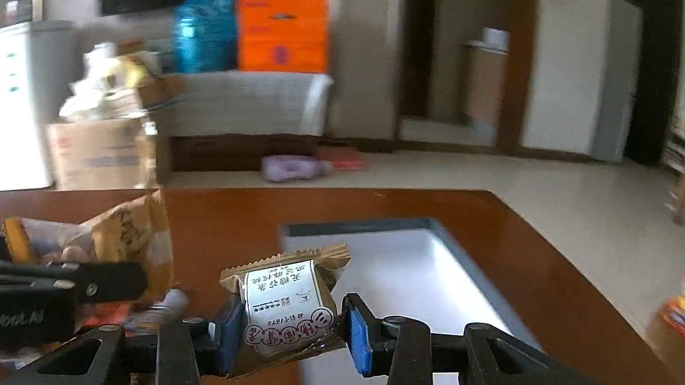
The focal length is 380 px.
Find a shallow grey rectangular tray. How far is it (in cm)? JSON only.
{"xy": [408, 268], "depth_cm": 40.5}
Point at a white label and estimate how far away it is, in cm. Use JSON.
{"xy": [289, 317], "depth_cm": 12.4}
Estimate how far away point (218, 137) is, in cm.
187.9
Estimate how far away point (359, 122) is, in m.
2.284
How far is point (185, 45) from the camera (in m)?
1.727
